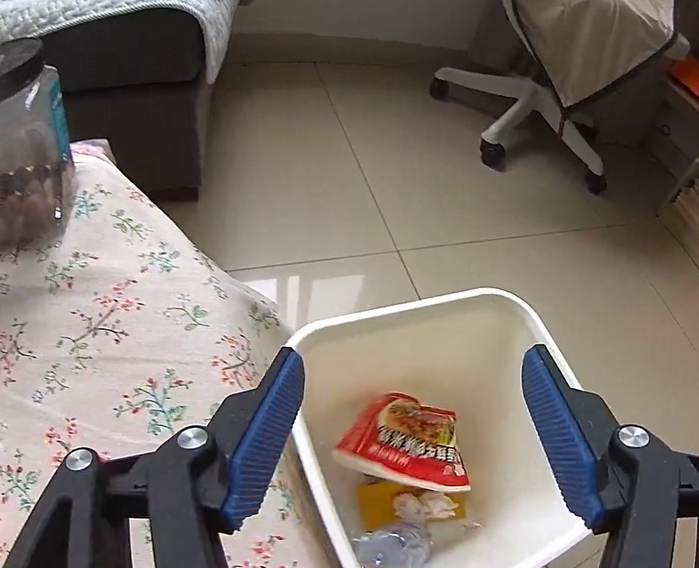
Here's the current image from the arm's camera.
Question: How far does the spot at pixel (588, 296) lie from the point of view of this shot? Tell me briefly.
Answer: I'd estimate 74.5 cm.

Question: What's the 3D distance the spot at pixel (293, 168) to the spot at pixel (618, 165)? Tell me briefly.
Answer: Approximately 105.1 cm.

Question: camera to the spot at pixel (512, 62) distance pls
Tell me briefly.
Answer: Around 114.3 cm.

Question: For the log: distance between the spot at pixel (464, 327) and the spot at pixel (579, 345)? Tell me briefly.
Answer: They're about 44.1 cm apart.

Question: how much behind the spot at pixel (579, 345) is the spot at pixel (293, 168)
Tell me briefly.
Answer: About 14.9 cm.

Question: How far is the spot at pixel (195, 403) to the spot at pixel (588, 296)? Tell me briefly.
Answer: My estimate is 76.0 cm.

Question: For this photo, is the spot at pixel (464, 327) or the spot at pixel (618, 165) closer to the camera? Tell me briefly.
Answer: That would be the spot at pixel (464, 327).

